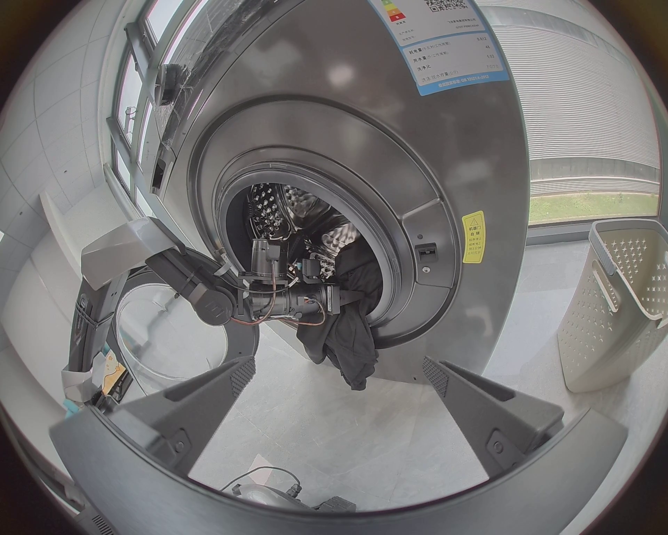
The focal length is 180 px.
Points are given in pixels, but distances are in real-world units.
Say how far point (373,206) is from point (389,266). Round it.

3 in

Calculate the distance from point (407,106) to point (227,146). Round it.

About 7 in apart.

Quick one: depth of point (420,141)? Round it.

It's 4 in away.

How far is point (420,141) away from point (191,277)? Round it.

11 in

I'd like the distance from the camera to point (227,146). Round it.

Roughly 7 in.

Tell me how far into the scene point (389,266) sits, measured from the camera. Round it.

8 in from the camera.

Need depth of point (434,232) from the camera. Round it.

6 in from the camera.

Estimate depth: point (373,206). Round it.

7 in, roughly.

